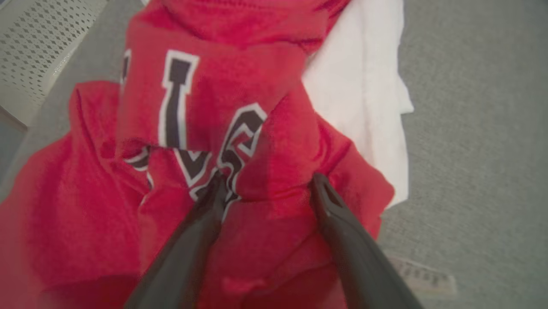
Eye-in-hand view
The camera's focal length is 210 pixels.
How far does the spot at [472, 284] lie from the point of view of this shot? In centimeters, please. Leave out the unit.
11.5

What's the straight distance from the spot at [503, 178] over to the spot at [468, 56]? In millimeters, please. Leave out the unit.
82

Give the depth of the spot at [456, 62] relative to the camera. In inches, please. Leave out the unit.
5.1

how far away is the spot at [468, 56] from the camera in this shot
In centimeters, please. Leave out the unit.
13.3

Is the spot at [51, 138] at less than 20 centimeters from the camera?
yes

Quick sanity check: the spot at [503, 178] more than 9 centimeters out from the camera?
yes

